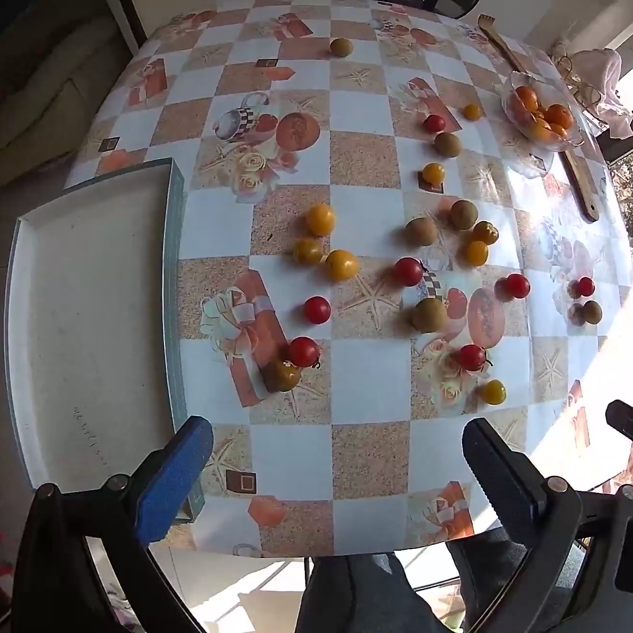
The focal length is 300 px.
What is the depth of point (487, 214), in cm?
25.2
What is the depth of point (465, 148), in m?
0.256
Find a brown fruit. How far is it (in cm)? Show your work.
Location: (429, 315)
Endpoints: (411, 315), (446, 315)
Apparent size = 446 - 411 = 35 px
Real size ~ 2.7 cm
Depth = focal length * real size / apparent size = 300 * 2.7 / 35 = 23.1 cm
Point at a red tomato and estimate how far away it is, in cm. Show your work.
Location: (302, 352)
Endpoints: (288, 352), (319, 352)
Apparent size = 319 - 288 = 31 px
Real size ~ 2.3 cm
Depth = focal length * real size / apparent size = 300 * 2.3 / 31 = 22.3 cm
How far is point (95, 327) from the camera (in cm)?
20.3
